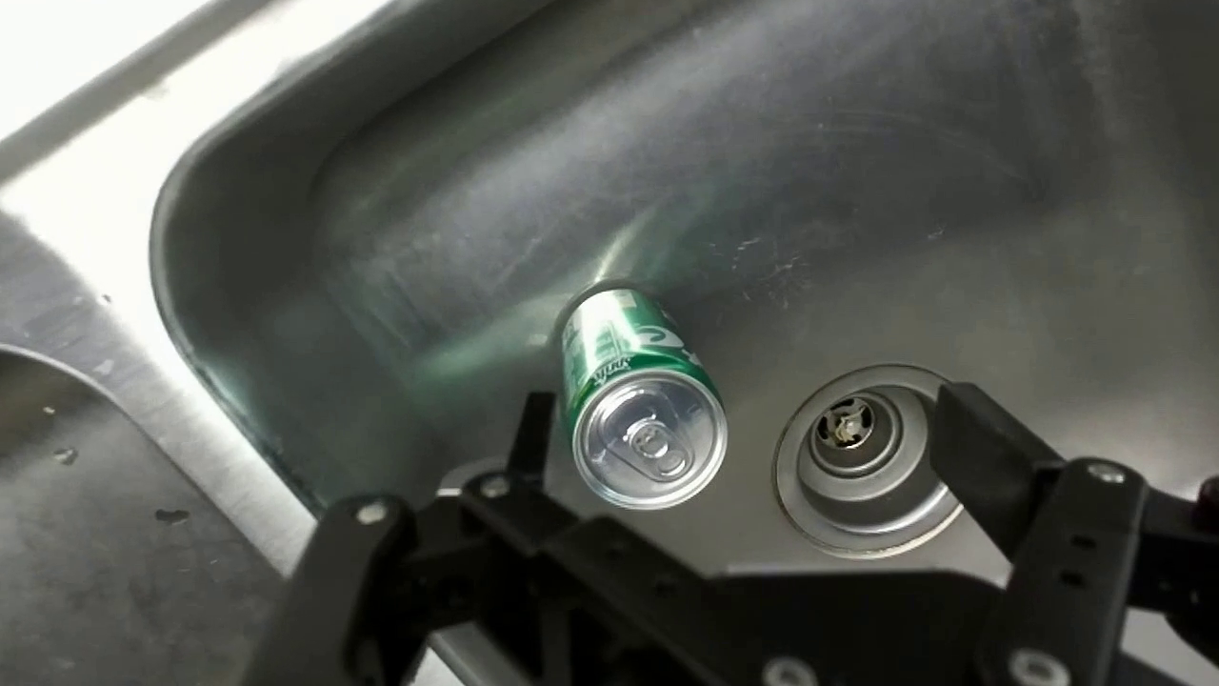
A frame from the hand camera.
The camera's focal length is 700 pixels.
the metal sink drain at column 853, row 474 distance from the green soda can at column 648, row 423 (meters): 0.215
